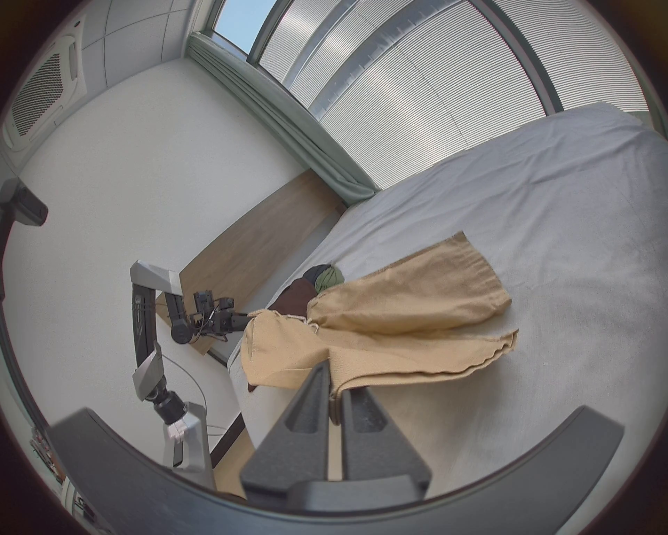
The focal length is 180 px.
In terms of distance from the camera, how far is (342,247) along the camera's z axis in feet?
2.780

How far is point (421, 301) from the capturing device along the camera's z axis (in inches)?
11.63

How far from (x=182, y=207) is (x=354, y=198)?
3.900 ft

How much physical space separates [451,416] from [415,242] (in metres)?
0.410

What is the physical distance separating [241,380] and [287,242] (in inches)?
33.79

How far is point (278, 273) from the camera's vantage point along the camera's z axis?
112.7 cm

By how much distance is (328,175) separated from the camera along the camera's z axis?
4.211 feet

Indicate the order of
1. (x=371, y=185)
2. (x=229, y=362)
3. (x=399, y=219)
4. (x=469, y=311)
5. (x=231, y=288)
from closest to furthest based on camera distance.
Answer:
(x=469, y=311), (x=399, y=219), (x=229, y=362), (x=231, y=288), (x=371, y=185)

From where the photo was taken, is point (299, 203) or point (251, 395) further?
point (299, 203)

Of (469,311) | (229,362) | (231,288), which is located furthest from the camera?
(231,288)

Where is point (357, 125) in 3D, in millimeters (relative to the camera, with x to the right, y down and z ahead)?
(171, -979, 1040)

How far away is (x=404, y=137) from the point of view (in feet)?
3.176

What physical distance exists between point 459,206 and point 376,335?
432 millimetres

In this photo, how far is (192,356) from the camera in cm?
78.9

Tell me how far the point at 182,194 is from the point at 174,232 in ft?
0.835

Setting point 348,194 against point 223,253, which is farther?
point 348,194

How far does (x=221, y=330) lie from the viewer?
1.404 feet

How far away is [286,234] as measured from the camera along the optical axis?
119.6 centimetres

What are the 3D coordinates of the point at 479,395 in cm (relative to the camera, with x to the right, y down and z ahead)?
(16.7, 14.4, 14.2)

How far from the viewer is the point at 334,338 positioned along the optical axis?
1.215 feet

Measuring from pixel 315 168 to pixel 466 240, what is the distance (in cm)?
125.5

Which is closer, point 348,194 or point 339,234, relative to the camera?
point 339,234

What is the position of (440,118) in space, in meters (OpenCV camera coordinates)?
(0.643, -0.885, 0.775)
